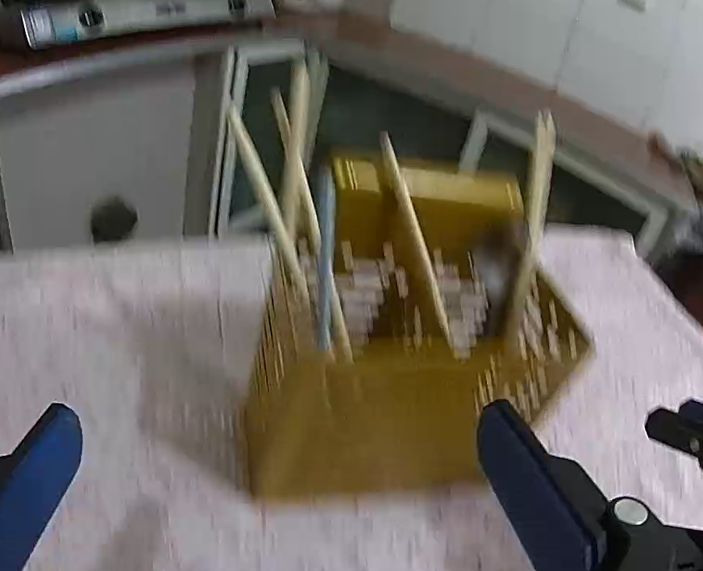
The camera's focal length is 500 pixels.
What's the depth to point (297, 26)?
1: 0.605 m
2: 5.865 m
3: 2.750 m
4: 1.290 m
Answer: 4: 1.290 m
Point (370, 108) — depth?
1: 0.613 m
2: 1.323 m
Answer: 2: 1.323 m
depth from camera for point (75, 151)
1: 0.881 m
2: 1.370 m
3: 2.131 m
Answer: 1: 0.881 m
